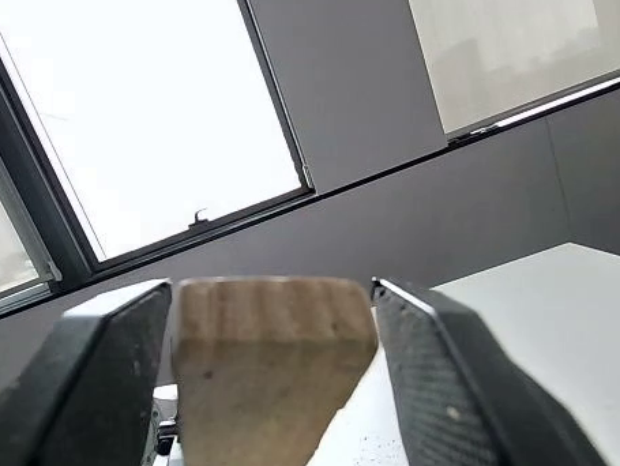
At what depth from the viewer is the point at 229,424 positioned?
101 millimetres

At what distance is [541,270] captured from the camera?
79.6 cm

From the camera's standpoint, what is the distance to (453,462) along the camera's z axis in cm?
6.3

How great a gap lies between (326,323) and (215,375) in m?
0.027

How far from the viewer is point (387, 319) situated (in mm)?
89

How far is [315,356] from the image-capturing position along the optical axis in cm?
8.9

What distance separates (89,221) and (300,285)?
1.707 metres

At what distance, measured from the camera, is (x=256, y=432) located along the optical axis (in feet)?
0.345

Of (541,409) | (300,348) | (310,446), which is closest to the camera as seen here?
(541,409)

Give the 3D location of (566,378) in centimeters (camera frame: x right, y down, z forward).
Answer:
(30.2, 17.2, 49.7)

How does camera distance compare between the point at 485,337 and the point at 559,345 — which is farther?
the point at 559,345

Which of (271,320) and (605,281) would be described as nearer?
(271,320)

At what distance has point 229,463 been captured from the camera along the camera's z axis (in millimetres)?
115

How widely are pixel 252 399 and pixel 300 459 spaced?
0.122ft

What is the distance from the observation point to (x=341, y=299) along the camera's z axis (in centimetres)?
9.6

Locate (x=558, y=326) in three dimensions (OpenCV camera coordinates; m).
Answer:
(0.353, 0.135, 0.607)

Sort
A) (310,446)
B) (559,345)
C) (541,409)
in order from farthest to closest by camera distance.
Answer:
1. (559,345)
2. (310,446)
3. (541,409)

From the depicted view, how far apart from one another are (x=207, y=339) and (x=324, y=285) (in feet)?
0.098

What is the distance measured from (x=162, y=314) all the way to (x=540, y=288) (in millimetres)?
778

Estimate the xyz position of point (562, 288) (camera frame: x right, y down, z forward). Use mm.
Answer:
(416, 93, 711)

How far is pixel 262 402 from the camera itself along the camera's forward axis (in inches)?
3.82

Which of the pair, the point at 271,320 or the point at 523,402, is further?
the point at 271,320

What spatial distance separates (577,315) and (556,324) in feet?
0.113
